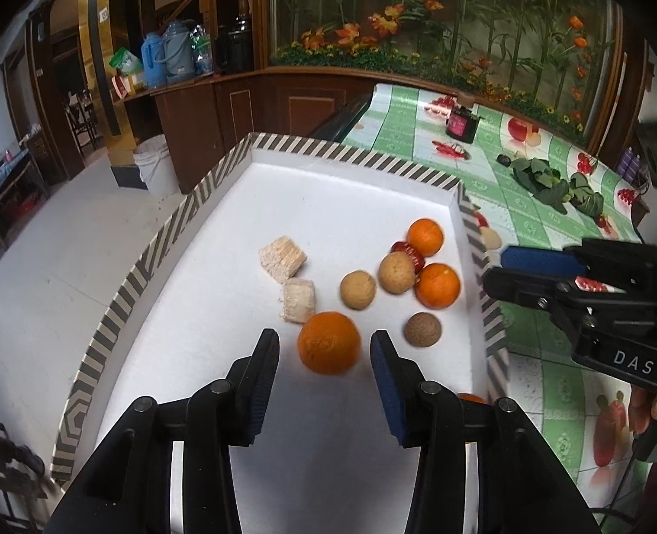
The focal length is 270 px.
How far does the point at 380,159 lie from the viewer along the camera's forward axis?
0.798 feet

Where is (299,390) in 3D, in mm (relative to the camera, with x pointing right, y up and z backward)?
(-16, -68, -135)

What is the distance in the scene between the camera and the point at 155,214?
139.3 centimetres

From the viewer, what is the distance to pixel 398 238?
21.8cm

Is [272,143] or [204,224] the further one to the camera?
[272,143]

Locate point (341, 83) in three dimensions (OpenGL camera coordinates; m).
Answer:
(0.062, 0.841, -1.011)

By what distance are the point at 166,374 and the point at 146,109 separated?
1928 mm

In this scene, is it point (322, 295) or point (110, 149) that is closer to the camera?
point (322, 295)

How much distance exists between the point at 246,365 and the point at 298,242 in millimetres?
126

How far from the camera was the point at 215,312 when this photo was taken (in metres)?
0.16

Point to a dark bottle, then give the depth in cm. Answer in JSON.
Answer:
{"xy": [462, 123], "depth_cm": 38.7}

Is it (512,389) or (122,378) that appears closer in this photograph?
(122,378)

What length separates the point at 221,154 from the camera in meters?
1.26

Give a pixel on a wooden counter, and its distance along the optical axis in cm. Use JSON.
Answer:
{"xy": [205, 121], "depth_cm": 110.7}

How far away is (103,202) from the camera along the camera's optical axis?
152.7 centimetres

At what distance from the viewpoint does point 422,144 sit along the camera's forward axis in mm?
374

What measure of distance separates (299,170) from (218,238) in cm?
11.8

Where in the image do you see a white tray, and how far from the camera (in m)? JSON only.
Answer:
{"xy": [348, 186], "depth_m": 0.258}

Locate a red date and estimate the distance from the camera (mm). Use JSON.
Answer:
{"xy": [410, 251], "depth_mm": 189}

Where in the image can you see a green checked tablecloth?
[556, 406]

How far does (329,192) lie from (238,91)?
1198mm

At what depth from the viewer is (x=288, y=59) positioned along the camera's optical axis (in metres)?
0.99
